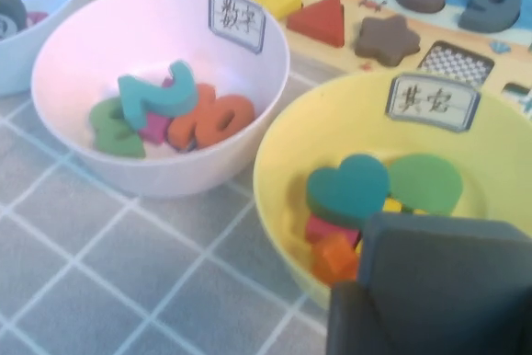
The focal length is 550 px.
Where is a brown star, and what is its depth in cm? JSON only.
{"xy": [386, 40], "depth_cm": 30.9}
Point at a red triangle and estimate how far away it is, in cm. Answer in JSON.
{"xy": [321, 20], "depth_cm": 32.1}
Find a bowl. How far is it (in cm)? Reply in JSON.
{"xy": [351, 116], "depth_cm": 26.1}
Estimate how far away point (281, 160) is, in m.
0.249
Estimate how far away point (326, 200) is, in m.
0.238
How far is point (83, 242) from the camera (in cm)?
26.5
